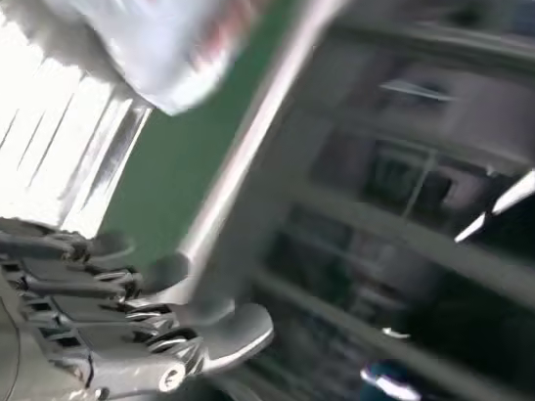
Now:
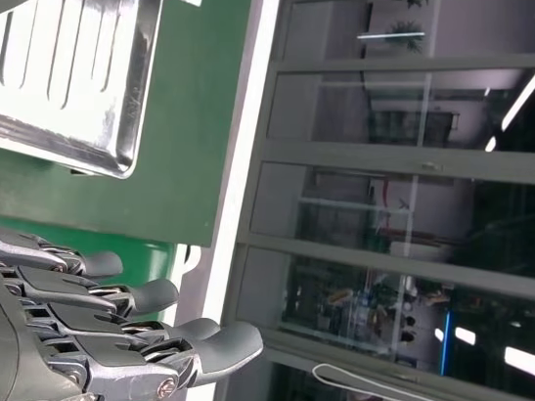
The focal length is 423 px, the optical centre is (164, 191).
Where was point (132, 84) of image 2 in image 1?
[104, 174]
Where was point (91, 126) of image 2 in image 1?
[51, 212]
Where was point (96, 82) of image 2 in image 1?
[66, 173]
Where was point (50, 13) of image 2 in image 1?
[33, 116]
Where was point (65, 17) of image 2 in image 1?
[48, 118]
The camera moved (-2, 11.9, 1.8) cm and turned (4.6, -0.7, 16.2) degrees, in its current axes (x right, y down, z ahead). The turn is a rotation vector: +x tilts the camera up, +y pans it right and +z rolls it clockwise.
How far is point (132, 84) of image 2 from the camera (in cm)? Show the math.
Same point in image 1: (104, 174)
Lens distortion: small
Corrected for the turn = (104, 174) rotated by (-4.6, 0.7, -16.2) degrees = (112, 224)
Disparity in y = 224 - 84 = 140 px
Pixels from centre = 224 - 191 = 33 px
Depth = (focal length × move down - pixels from centre × move ahead) / disparity = (423 × 11.9 - 33 × 1.8) / 140 = (5033.7 - 59.4) / 140 = 4974.3 / 140 = 35.5 cm
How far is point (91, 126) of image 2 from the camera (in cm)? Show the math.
Same point in image 1: (51, 212)
Lens distortion: small
Corrected for the turn = (51, 212) rotated by (-4.6, 0.7, -16.2) degrees = (71, 276)
Disparity in y = 276 - 126 = 150 px
Pixels from centre = 276 - 191 = 85 px
Depth = (focal length × move down - pixels from centre × move ahead) / disparity = (423 × 11.9 - 85 × 1.8) / 150 = (5033.7 - 153) / 150 = 4880.7 / 150 = 32.5 cm
